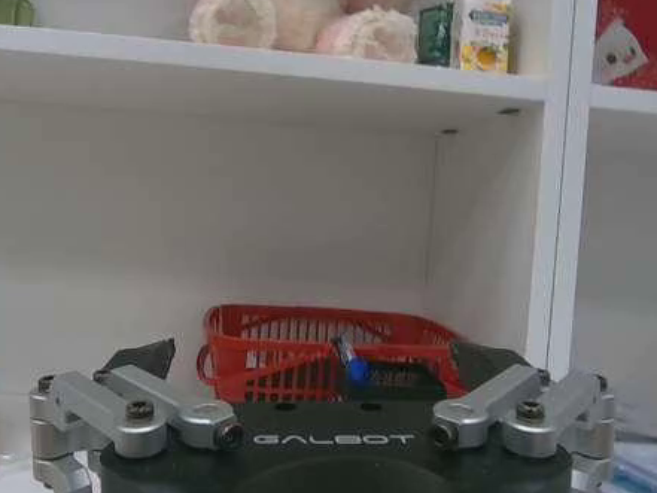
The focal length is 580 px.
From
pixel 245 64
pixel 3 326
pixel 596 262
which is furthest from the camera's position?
pixel 596 262

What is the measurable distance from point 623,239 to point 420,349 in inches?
13.85

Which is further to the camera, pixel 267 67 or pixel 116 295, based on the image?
pixel 116 295

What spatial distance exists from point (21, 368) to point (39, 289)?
0.276ft

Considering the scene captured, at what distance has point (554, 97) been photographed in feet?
1.413

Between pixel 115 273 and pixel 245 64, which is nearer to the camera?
pixel 245 64

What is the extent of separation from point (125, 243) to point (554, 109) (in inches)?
16.73

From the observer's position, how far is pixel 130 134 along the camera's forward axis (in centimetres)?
59.1

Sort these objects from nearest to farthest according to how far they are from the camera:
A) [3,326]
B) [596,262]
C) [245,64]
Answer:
[245,64] → [3,326] → [596,262]

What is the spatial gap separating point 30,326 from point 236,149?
0.930ft

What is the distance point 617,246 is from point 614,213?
0.038 metres

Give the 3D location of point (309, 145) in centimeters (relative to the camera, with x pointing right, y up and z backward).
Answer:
(-2.1, 11.0, -62.7)

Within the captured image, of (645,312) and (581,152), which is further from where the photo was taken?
(645,312)

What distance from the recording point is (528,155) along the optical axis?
0.453 meters

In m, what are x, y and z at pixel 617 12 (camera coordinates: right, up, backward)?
(0.292, 0.238, -0.597)

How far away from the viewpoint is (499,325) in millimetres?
484

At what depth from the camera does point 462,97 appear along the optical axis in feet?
1.432

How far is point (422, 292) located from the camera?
661 millimetres

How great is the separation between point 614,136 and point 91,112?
0.513 m

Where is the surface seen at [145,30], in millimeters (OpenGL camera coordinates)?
(-193, 228, -588)

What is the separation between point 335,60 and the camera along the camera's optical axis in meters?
0.401

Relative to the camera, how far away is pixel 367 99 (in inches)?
18.15

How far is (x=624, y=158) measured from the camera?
2.240ft
